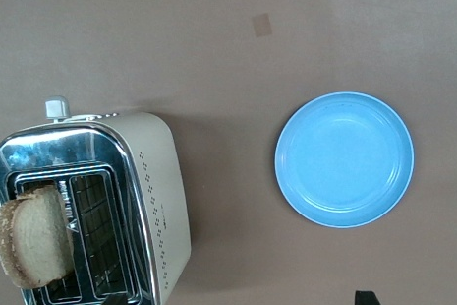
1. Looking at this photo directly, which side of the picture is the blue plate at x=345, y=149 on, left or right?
right
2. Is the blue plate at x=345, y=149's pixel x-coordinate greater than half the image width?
yes
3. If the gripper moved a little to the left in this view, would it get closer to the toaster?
yes
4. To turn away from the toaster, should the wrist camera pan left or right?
right
